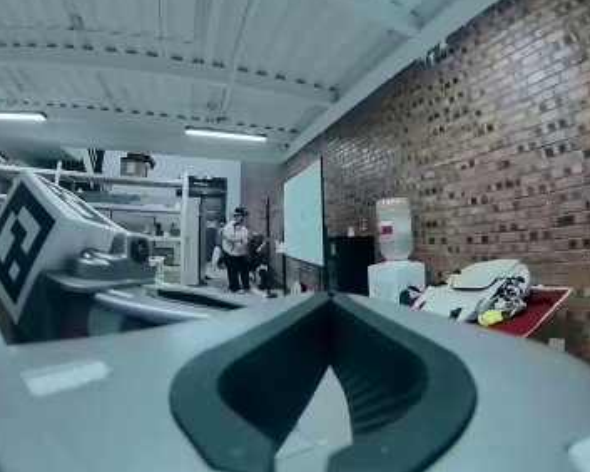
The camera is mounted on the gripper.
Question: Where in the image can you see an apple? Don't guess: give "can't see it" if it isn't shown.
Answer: can't see it

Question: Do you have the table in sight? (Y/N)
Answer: Y

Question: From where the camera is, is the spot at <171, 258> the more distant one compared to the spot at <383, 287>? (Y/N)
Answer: Y

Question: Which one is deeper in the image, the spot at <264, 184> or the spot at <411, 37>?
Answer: The spot at <264, 184>

